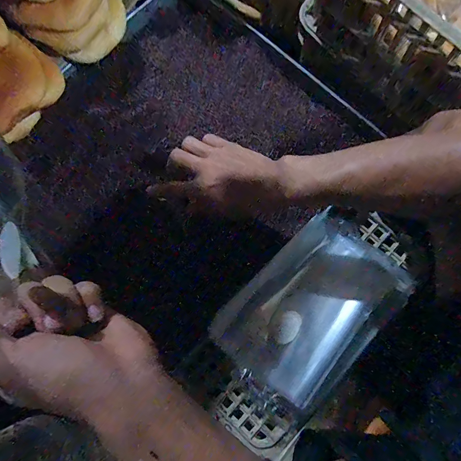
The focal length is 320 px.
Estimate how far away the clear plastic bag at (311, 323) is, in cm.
42.9
